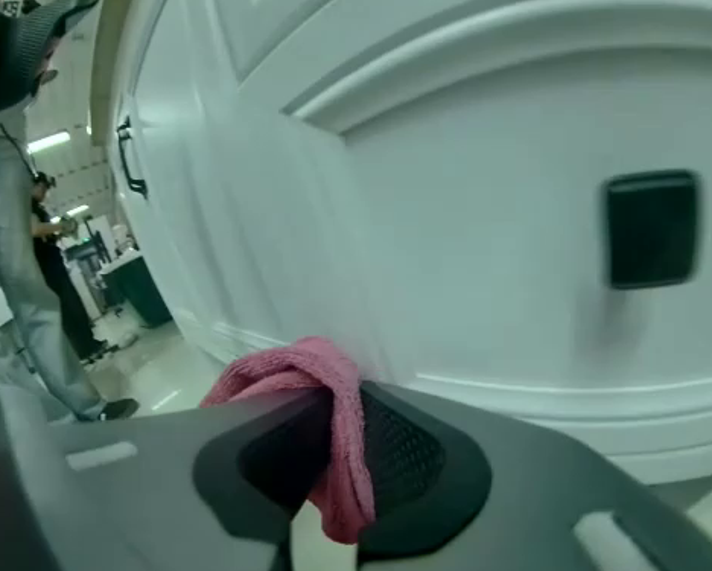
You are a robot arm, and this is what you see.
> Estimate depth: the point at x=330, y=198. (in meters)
0.096
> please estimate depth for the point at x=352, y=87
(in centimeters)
6.3
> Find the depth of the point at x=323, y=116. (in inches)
2.9
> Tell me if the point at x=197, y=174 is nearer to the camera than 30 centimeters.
yes
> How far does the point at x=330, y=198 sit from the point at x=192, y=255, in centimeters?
21.1
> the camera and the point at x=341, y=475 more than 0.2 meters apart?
no
